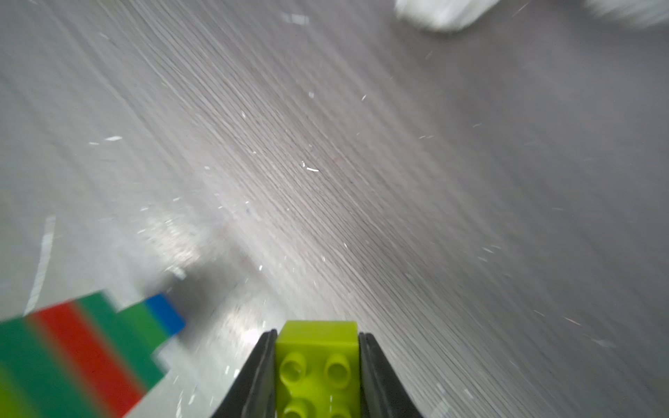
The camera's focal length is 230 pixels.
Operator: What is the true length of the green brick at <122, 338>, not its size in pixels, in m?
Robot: Somewhere around 0.061 m.
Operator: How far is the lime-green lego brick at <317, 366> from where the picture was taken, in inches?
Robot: Around 3.3 in.
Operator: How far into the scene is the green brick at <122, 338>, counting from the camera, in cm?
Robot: The camera is 13.5 cm from the green brick at <122, 338>.
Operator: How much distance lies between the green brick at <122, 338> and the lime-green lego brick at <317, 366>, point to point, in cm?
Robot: My estimate is 12.6 cm.
